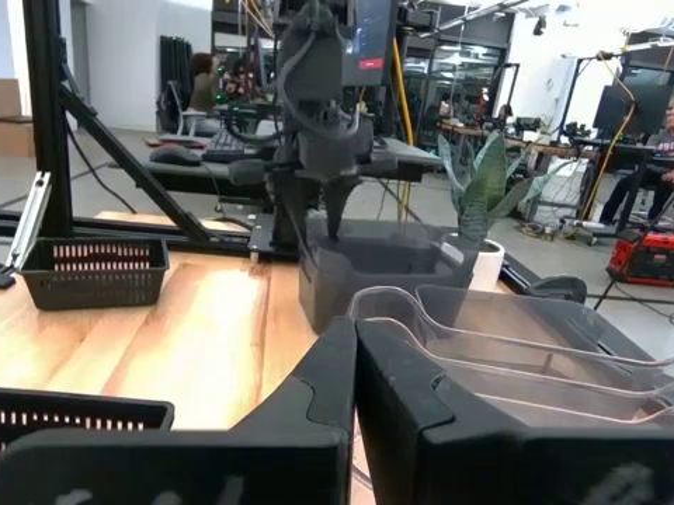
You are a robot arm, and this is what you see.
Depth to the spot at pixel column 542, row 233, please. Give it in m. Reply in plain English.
3.66 m.
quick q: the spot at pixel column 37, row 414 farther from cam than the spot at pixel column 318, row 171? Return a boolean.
False
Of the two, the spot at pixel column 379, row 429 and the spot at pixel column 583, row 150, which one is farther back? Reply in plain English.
It would be the spot at pixel column 583, row 150.
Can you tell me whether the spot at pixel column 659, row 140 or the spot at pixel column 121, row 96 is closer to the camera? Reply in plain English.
I'd say the spot at pixel column 659, row 140.
